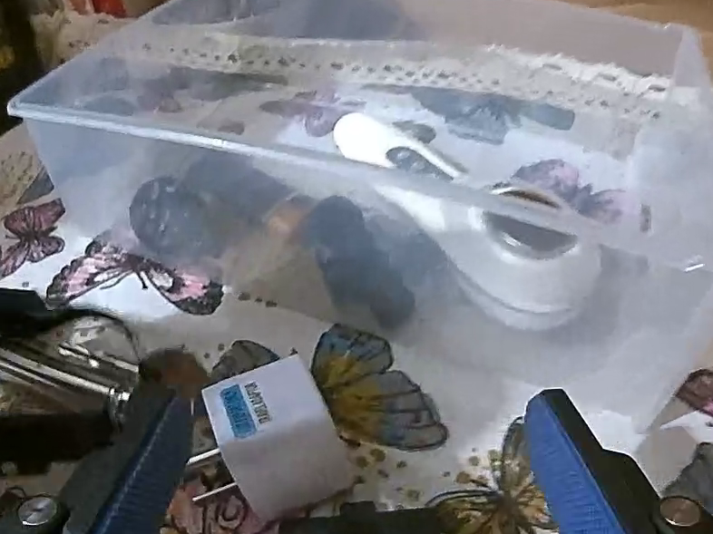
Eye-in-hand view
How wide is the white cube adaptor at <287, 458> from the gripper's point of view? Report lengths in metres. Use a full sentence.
To grasp the white cube adaptor at <287, 458>, the gripper must open about 0.03 metres.
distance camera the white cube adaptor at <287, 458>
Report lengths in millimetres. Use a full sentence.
In this image, the depth of the white cube adaptor at <287, 458> is roughly 135 millimetres.
